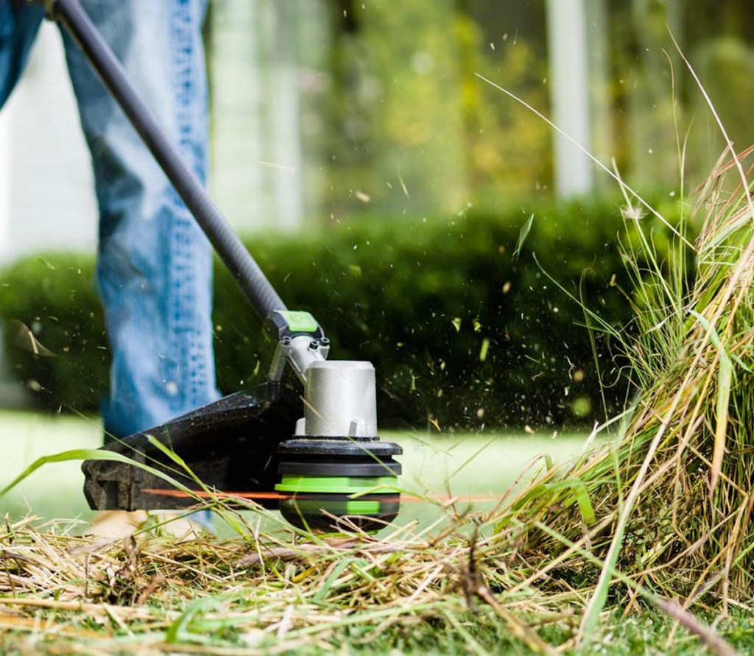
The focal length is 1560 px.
I want to know how far the black trimmer guard is from the camera.
[A] 10.0 feet
[B] 4.9 feet
Answer:
B
